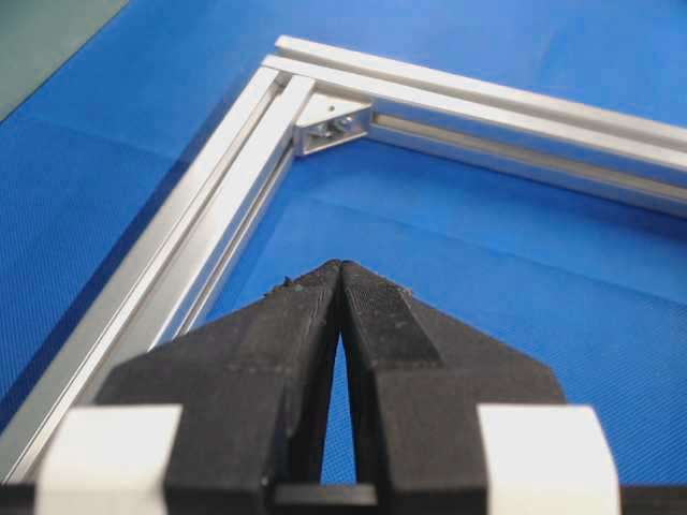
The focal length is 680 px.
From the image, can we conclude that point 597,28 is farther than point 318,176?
Yes

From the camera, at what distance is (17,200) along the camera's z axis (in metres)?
0.30

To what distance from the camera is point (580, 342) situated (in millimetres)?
265

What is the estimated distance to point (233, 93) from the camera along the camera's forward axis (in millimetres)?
355

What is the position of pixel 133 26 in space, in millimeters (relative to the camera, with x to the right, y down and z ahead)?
(-113, -131, 392)

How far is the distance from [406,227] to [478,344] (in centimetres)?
21.5

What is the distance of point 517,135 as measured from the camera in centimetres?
30.9

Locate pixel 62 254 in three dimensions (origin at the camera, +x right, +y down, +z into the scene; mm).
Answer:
(-110, 1, 280)

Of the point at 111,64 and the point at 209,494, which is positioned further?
the point at 111,64

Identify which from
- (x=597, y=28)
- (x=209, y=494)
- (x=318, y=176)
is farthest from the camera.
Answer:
(x=597, y=28)

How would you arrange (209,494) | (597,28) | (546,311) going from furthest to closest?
(597,28)
(546,311)
(209,494)

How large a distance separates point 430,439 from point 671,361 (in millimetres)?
233

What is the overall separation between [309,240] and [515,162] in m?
0.10

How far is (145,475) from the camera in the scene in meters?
0.06

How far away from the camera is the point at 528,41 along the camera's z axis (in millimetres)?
404

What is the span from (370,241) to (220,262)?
0.07m

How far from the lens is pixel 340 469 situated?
0.22 metres

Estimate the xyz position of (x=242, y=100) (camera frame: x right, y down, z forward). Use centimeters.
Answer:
(-4.0, -6.9, 30.9)

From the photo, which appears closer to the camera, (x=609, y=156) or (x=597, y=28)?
(x=609, y=156)

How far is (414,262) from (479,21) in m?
0.20

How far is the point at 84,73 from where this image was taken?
360 mm

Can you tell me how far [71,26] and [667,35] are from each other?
353 millimetres

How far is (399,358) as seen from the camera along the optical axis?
8.1cm
